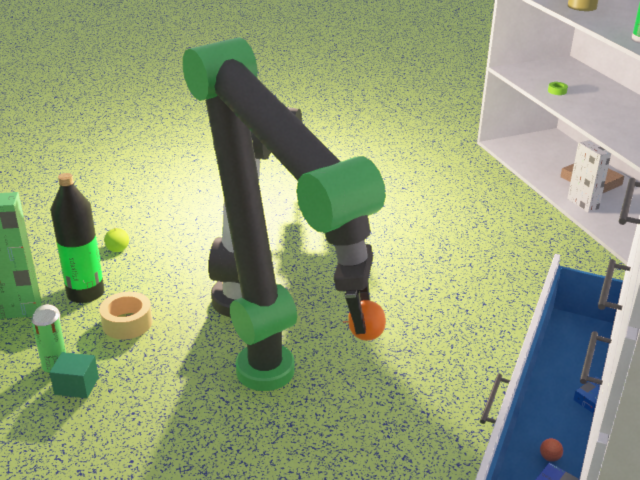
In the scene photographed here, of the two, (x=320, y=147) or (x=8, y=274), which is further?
(x=8, y=274)

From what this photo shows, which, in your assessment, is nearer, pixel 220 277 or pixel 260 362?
pixel 260 362

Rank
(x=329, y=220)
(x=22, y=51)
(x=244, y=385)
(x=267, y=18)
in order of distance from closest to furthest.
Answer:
1. (x=329, y=220)
2. (x=244, y=385)
3. (x=22, y=51)
4. (x=267, y=18)

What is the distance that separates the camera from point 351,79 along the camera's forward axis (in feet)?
10.121

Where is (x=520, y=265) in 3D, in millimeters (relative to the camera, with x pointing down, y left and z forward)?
(64, -501, 2080)

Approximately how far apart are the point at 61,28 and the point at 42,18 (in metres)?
0.172

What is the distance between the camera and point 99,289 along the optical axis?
194.0 cm

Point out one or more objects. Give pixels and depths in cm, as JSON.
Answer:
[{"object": "box", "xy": [74, 375], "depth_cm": 163.8}, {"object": "can", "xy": [48, 337], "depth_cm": 167.4}]

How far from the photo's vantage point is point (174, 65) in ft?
10.443

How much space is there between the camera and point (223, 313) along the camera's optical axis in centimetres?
188.9

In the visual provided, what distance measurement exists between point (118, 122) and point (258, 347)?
136.2cm

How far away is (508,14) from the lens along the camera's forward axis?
7.973 ft

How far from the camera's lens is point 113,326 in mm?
1808

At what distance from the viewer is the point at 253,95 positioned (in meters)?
1.369

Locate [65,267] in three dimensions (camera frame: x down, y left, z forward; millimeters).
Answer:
(62, 576, 1884)

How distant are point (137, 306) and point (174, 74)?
4.754ft

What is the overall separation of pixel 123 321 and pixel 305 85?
58.44 inches

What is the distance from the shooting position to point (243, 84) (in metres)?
1.389
